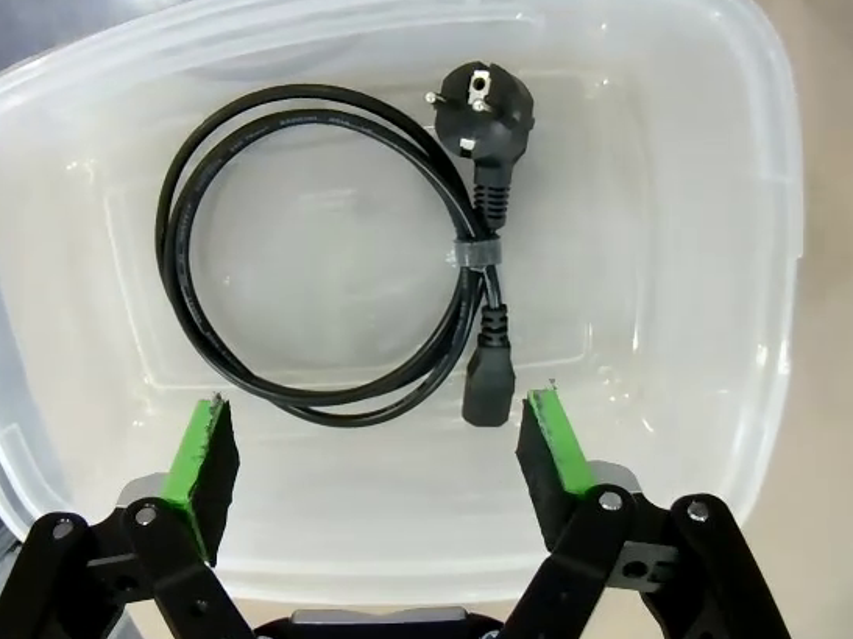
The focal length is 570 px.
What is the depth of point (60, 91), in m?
0.169
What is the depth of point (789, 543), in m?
0.302
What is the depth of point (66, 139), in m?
0.242
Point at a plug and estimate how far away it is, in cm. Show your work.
Position in the image: (488, 393)
Endpoints: (469, 363), (514, 369)
Apparent span = sqrt((514 - 469)**2 + (369 - 363)**2) = 45 px
True span ~ 2.1 cm
Depth = focal length * true span / apparent span = 570 * 2.1 / 45 = 26.6 cm
